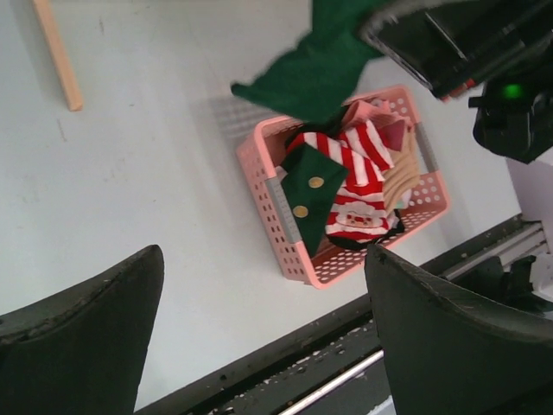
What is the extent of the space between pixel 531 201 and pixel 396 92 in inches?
21.56

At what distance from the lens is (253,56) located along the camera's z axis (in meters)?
0.540

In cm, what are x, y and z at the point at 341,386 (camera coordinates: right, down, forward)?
(9.2, 25.5, 52.6)

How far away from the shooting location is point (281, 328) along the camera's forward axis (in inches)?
19.57

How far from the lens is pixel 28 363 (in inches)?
2.53

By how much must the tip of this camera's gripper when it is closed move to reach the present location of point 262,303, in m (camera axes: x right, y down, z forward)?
(-0.014, 0.107, 0.339)

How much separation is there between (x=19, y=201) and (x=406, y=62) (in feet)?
1.237

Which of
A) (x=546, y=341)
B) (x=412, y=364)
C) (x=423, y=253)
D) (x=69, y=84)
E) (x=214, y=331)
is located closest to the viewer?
(x=546, y=341)

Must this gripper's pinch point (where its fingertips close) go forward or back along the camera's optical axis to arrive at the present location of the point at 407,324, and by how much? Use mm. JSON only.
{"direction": "back", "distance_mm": 44}

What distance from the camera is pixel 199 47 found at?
0.497m

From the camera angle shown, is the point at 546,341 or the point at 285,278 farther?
the point at 285,278

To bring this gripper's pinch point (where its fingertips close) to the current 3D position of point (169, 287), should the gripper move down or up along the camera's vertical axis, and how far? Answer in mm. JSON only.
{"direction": "down", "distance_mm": 75}

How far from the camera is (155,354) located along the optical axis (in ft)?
1.350

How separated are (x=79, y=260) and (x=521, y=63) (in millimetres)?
434

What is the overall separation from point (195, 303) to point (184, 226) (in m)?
0.094

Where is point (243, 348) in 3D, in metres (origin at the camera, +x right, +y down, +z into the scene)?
(-0.042, 0.178, 0.465)

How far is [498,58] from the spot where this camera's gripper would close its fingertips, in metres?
0.169

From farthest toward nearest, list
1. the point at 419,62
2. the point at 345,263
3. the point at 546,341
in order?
the point at 345,263 → the point at 419,62 → the point at 546,341

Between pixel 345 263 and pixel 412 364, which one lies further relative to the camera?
pixel 345 263

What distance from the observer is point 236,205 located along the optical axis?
0.490m

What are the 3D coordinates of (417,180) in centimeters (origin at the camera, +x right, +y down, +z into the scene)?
(21.4, -4.1, 57.0)

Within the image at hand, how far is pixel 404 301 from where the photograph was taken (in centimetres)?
10.7

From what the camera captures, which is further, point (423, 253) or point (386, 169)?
point (423, 253)

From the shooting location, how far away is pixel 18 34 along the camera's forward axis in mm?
389

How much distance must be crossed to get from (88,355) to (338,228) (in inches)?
16.41

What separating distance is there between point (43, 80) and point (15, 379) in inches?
16.83

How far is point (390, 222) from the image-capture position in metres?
0.535
